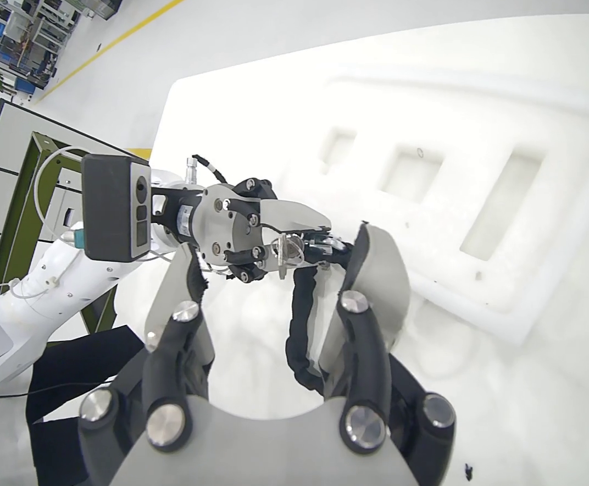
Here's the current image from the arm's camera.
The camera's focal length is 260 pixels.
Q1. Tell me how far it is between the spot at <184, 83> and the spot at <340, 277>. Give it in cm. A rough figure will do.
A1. 56 cm

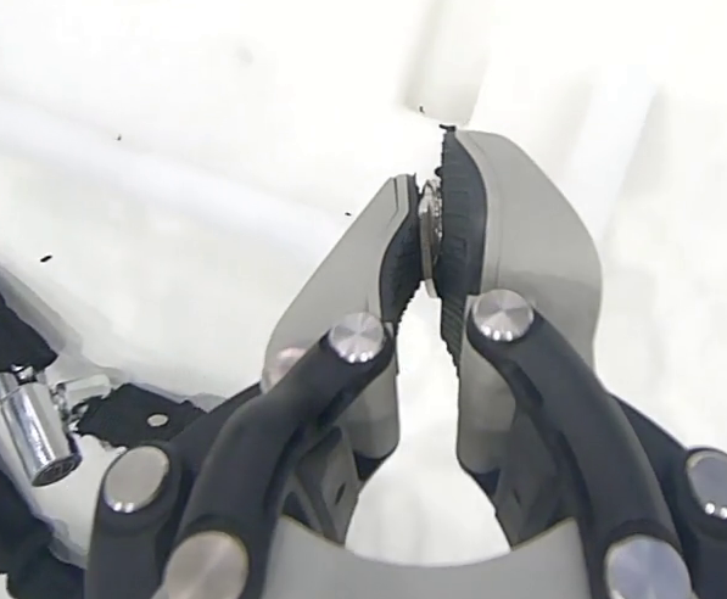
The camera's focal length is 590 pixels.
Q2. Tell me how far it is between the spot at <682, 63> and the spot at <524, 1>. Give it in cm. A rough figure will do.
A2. 6 cm

